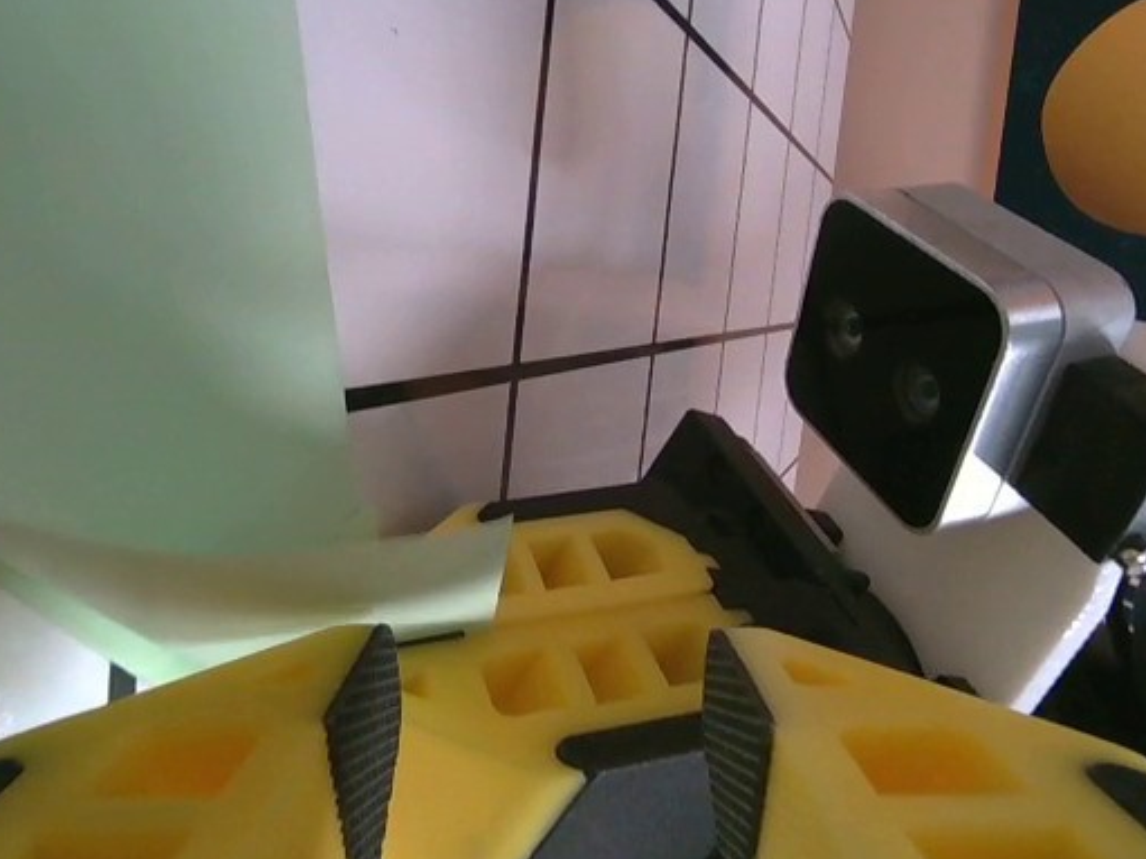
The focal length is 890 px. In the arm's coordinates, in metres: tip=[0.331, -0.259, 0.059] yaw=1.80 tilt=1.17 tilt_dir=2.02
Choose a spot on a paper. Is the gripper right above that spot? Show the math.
Paper: at (50, 137)
Spot straight below the gripper: (243, 585)
Error right in the image ≈ -0.013 m
Error up in the image ≈ 0.055 m
Image right, in the arm's axes = (cos(yaw), sin(yaw)) = (cos(1.80), sin(1.80)) = (-0.227, 0.974)
Image up, in the arm's axes = (-sin(yaw), cos(yaw)) = (-0.974, -0.227)
Move = error right * image right + error up * image up = -0.013 * (-0.227, 0.974) + 0.055 * (-0.974, -0.227) = (-0.051, -0.025) m
Target = tip + move = (0.331, -0.259) + (-0.051, -0.025) = (0.280, -0.284) m
Distance to move = sqrt((-0.051)^2 + (-0.025)^2) = 0.057 m
Lined up (within 0.02 m)? 0.057 >= 0.02, so no
